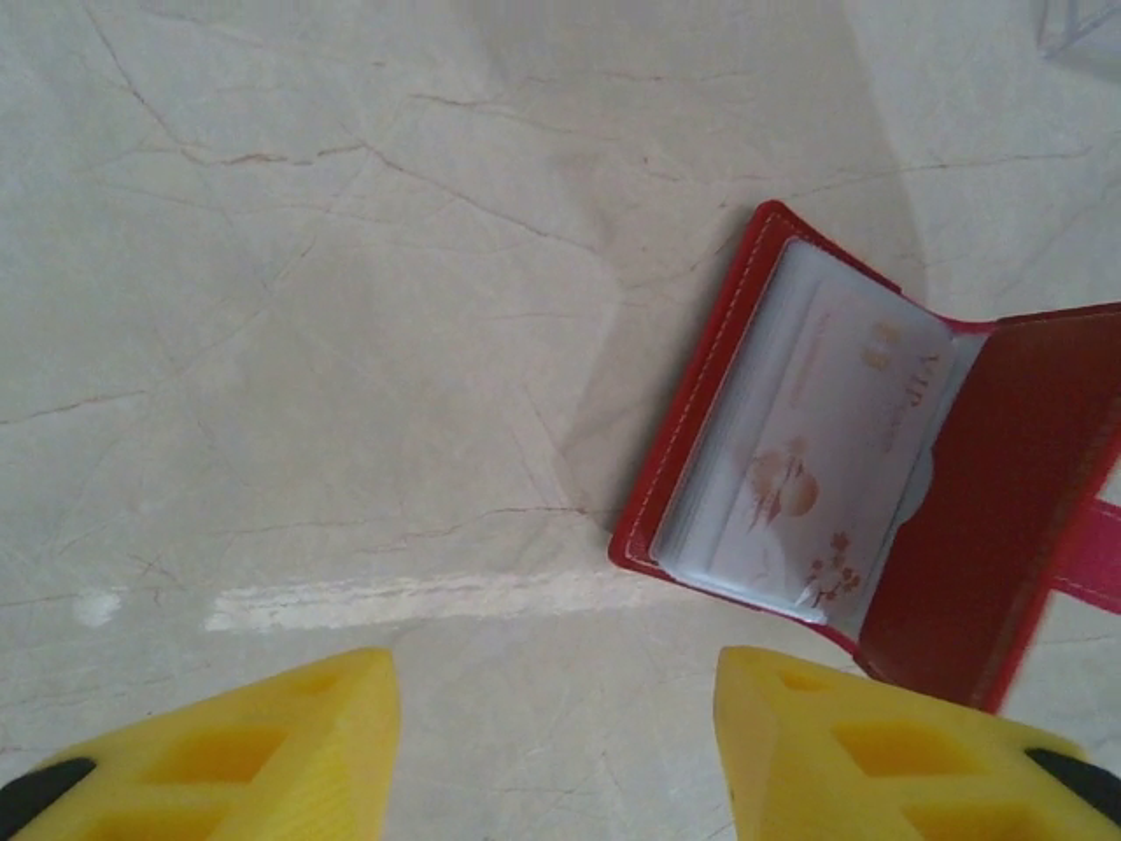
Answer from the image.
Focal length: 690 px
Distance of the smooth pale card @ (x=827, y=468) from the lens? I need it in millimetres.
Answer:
Approximately 193 mm.
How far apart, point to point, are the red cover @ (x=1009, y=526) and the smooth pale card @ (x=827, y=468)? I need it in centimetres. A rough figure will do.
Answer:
I'd say 5 cm.
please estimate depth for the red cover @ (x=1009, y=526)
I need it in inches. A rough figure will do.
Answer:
It's roughly 6 in from the lens.
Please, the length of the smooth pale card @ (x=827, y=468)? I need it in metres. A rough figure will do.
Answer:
Best guess, 0.09 m.
